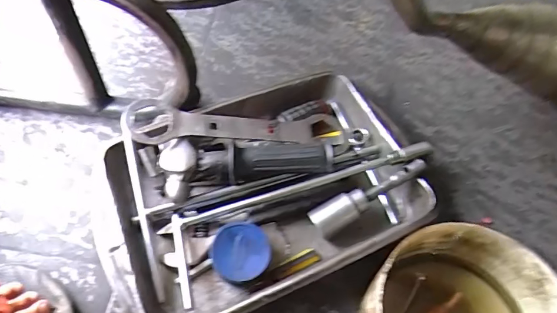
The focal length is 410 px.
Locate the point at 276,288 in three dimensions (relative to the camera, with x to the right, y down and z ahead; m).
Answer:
(-0.002, 0.130, 0.401)

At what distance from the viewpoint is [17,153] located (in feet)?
1.744

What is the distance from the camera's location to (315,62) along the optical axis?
0.628m

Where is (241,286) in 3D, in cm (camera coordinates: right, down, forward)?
(-4.0, 14.2, 44.3)

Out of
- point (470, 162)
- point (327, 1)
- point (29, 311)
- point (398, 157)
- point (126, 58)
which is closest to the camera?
point (29, 311)

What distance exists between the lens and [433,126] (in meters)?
0.569

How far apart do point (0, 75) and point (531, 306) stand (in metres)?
0.782

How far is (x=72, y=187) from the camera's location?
0.505 m

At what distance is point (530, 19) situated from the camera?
1.598ft

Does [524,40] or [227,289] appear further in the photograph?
[524,40]

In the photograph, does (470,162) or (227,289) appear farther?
(470,162)

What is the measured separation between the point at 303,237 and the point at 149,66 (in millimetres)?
357

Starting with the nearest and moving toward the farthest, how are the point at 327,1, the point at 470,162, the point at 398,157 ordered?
the point at 398,157 → the point at 470,162 → the point at 327,1

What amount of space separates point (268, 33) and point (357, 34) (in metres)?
0.146

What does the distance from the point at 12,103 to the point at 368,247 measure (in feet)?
1.677

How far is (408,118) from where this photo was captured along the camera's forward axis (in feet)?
1.893

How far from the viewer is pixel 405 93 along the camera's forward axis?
598mm

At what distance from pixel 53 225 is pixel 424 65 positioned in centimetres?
57.0

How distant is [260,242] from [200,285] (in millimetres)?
87

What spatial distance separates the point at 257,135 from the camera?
0.490 meters

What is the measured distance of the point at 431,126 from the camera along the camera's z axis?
22.38 inches

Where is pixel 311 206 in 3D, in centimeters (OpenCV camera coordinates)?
(3.9, 5.9, 48.0)
